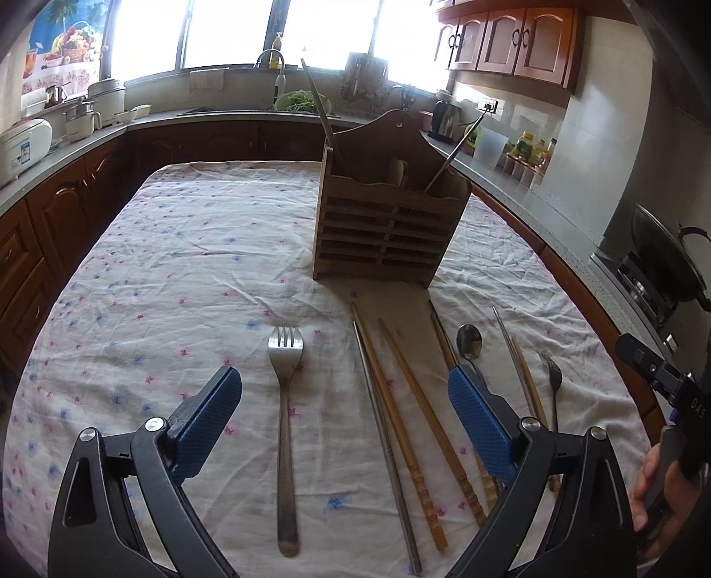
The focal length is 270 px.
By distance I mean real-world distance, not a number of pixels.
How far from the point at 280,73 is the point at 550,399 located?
1.759 m

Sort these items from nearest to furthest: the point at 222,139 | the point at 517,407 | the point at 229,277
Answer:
the point at 517,407 < the point at 229,277 < the point at 222,139

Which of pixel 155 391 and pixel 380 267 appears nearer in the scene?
pixel 155 391

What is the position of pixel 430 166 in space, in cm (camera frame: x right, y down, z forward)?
(10.1, -14.2, 27.7)

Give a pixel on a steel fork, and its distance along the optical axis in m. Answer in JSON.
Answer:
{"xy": [285, 400], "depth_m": 0.189}

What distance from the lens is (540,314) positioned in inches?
12.75

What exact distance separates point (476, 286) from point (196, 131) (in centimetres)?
128.5

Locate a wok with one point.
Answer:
(666,253)

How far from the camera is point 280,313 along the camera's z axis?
251mm

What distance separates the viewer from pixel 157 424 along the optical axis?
6.3 centimetres

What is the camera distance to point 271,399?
0.614 feet

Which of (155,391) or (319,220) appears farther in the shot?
(319,220)

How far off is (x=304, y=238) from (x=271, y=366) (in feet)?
0.648

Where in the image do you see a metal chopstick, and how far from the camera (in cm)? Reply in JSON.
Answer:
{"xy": [384, 440], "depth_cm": 17.8}

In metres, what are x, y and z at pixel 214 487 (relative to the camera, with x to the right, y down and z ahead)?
(-0.081, 0.125, 0.128)

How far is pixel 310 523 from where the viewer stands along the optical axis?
0.125 meters

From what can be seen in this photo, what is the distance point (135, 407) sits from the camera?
0.494 feet

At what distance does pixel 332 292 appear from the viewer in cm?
28.5

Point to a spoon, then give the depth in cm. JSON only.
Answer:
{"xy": [470, 341], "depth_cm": 24.8}

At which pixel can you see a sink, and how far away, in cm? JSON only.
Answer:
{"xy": [237, 111], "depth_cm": 100.1}

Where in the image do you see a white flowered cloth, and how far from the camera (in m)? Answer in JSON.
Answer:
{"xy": [177, 249], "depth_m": 0.294}

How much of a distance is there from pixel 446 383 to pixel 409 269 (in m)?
0.135

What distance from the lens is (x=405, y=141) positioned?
26.1cm
